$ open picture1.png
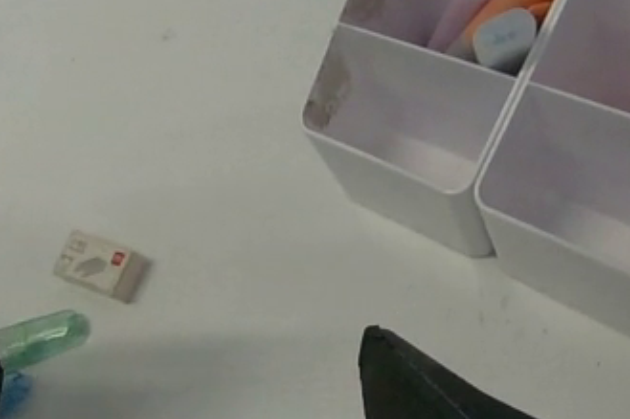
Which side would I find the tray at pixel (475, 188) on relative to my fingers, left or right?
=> Right.
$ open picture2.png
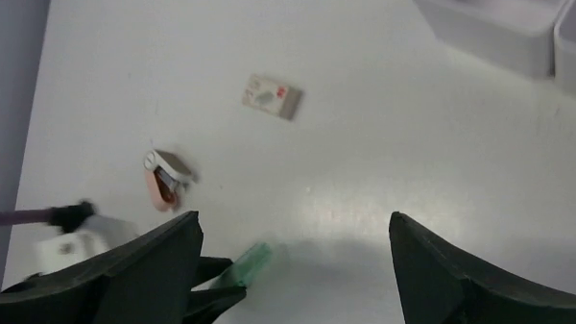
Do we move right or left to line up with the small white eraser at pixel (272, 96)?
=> Left.
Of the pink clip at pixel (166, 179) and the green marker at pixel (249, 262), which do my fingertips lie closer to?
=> The green marker.
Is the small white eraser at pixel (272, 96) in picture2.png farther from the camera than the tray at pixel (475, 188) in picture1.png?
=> Yes.
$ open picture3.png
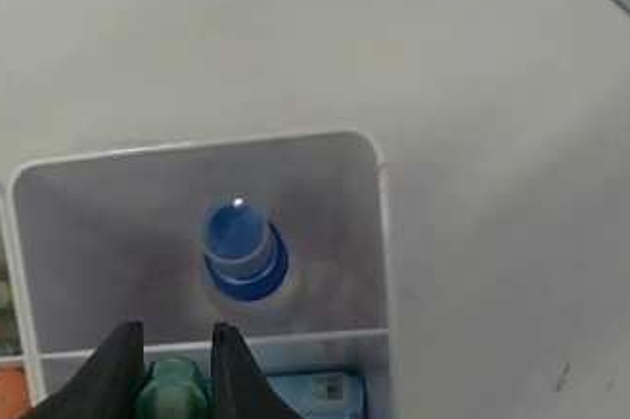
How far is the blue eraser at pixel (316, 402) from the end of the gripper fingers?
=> 13.8 cm.
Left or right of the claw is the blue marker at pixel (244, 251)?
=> Right.
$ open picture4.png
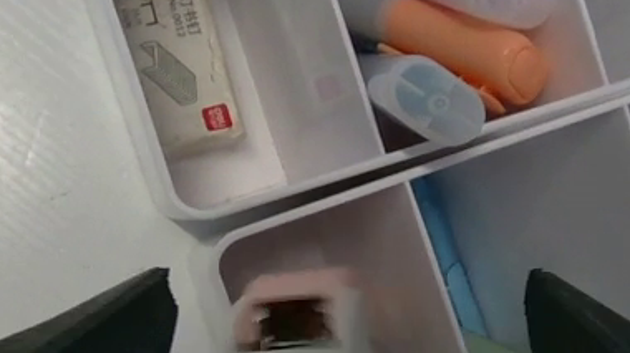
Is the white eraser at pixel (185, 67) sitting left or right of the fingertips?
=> Left.
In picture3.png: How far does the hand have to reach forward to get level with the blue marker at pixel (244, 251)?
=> 3.6 cm.
